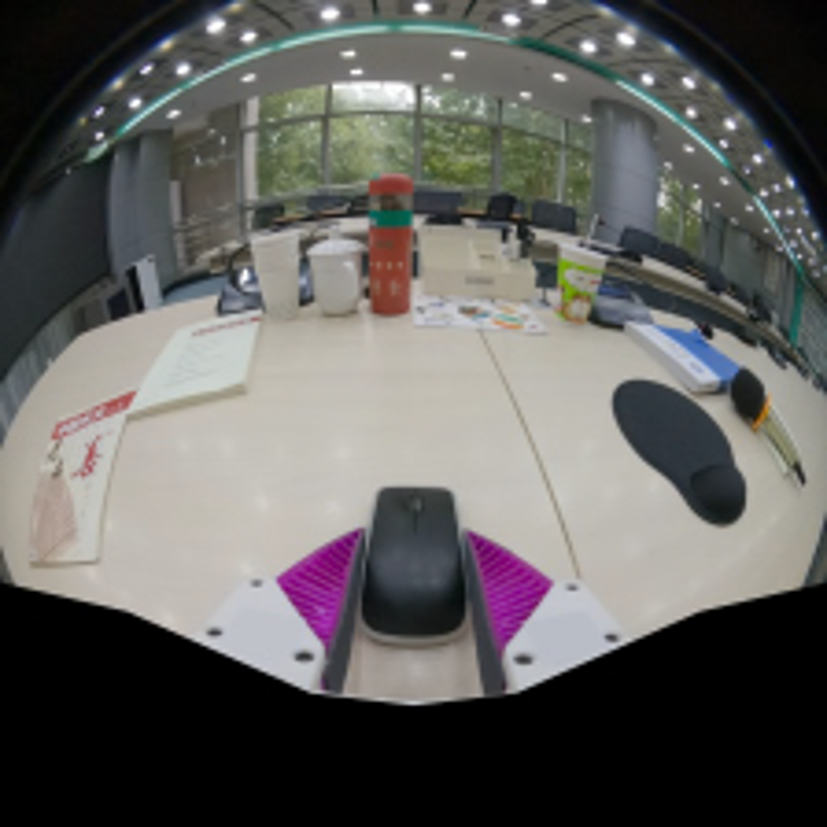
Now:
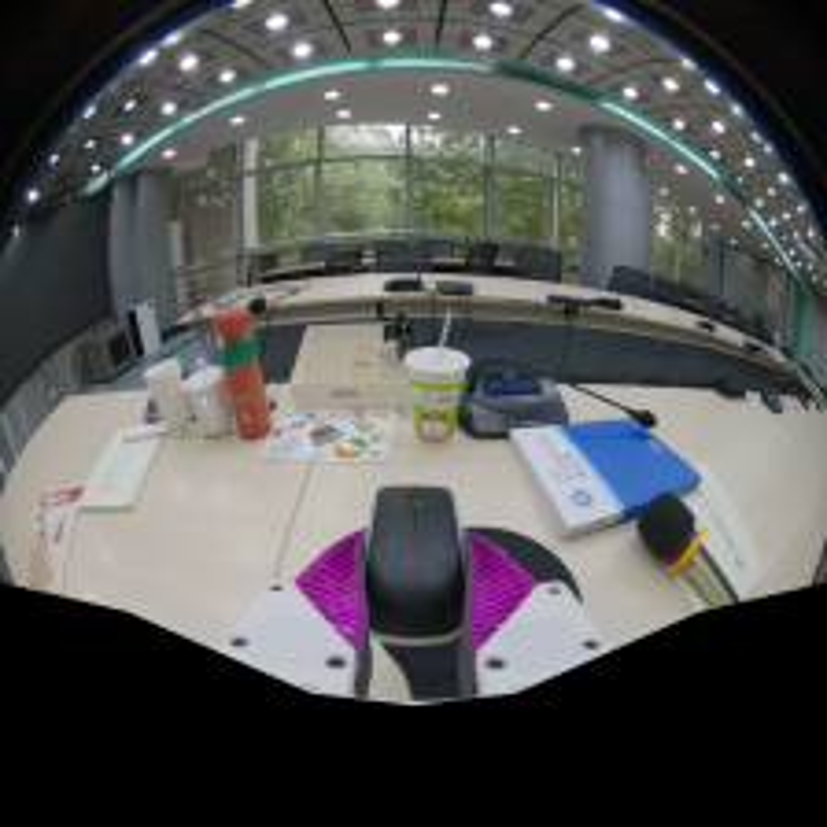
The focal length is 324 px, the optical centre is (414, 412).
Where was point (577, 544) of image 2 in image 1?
[701, 399]
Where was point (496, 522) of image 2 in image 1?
[651, 377]
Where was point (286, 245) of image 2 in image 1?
[288, 197]
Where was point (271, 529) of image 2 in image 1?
[483, 380]
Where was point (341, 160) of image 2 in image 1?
[347, 116]
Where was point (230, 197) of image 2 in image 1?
[230, 154]
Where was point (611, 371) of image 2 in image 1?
hidden
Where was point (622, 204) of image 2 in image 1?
[630, 172]
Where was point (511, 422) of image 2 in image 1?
[622, 318]
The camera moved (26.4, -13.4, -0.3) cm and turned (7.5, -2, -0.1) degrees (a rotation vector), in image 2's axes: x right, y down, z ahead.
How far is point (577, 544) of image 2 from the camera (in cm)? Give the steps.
Match in image 1: (701, 399)
Lens distortion: too large to triangulate
Estimated depth ≈ 33.0 cm
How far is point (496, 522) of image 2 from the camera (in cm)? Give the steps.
Match in image 1: (651, 377)
Lens distortion: too large to triangulate
Estimated depth ≈ 37.0 cm
